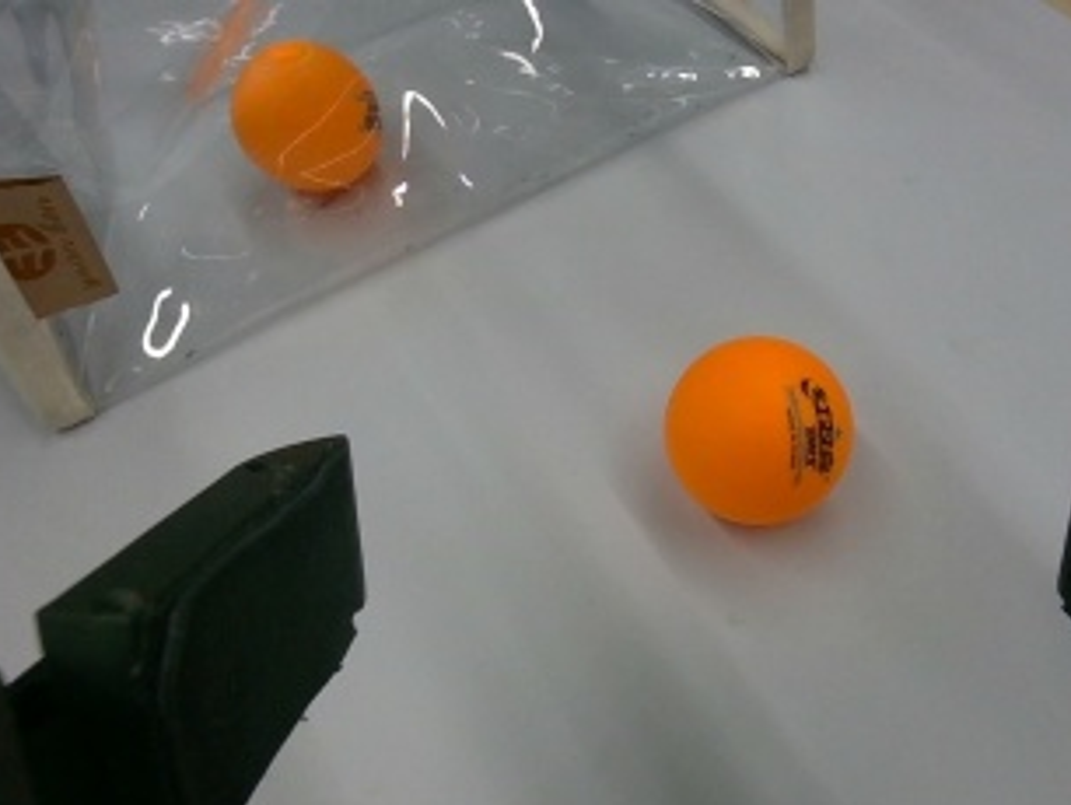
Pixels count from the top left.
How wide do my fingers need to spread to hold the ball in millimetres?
38 mm
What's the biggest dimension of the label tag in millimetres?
30 mm
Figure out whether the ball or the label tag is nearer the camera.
the ball
